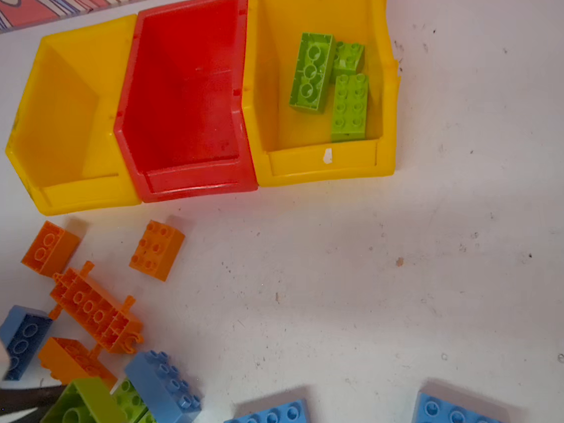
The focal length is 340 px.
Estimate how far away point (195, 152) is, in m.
0.37
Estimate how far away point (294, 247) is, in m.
0.31
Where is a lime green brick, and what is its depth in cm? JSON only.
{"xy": [84, 415], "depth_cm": 19.6}
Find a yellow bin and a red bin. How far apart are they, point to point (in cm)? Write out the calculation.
Yellow bin: pixel (65, 156), depth ≈ 38.0 cm
Red bin: pixel (181, 126), depth ≈ 38.3 cm
Difference in the image plane ≈ 13.4 cm
Depth difference = 38.3 − 38.0 = 0.3 cm
Total distance = √(difference in the image plane² + depth difference²) = √(13.4² + 0.3²) = 13.4 cm
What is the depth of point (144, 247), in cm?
32.1
